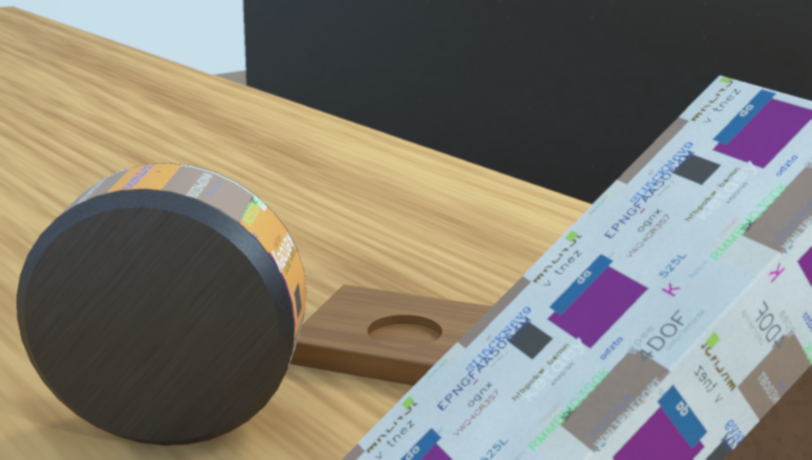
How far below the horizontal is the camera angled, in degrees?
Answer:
20°
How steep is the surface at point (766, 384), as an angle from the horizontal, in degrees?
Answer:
90°
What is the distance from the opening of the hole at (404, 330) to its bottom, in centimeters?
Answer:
0.4 centimeters
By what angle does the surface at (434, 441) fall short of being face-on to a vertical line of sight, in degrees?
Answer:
38°
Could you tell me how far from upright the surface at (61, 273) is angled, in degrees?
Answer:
0°
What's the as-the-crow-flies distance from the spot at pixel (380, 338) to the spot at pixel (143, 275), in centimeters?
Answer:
11.2 centimeters
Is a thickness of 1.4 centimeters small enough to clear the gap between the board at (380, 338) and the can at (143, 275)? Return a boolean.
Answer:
true
